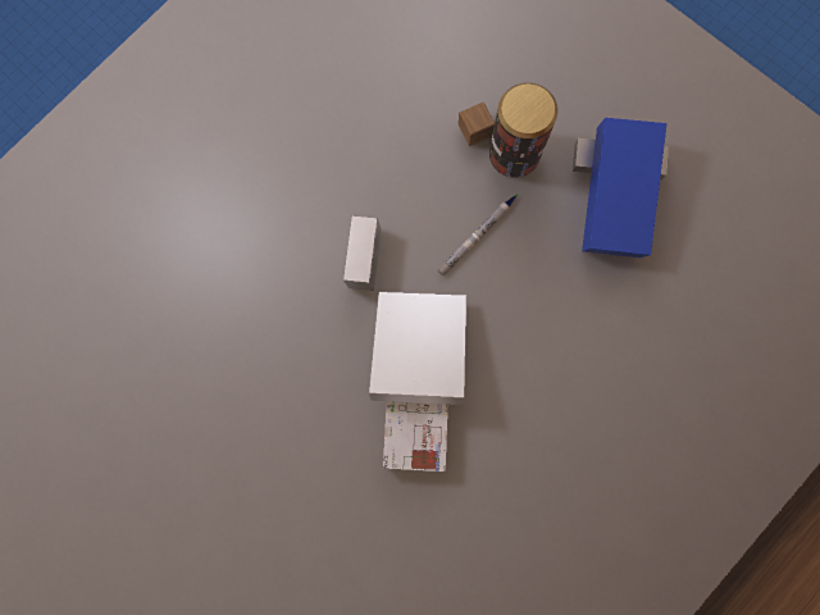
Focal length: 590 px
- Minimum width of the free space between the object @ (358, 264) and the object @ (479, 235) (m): 0.08
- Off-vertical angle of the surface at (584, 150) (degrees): 89
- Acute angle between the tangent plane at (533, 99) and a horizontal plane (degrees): 0
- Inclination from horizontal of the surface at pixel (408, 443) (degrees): 0
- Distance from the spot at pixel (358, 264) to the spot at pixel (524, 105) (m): 0.26
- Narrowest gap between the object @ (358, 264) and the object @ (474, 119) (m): 0.16
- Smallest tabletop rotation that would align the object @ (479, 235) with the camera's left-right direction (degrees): 46
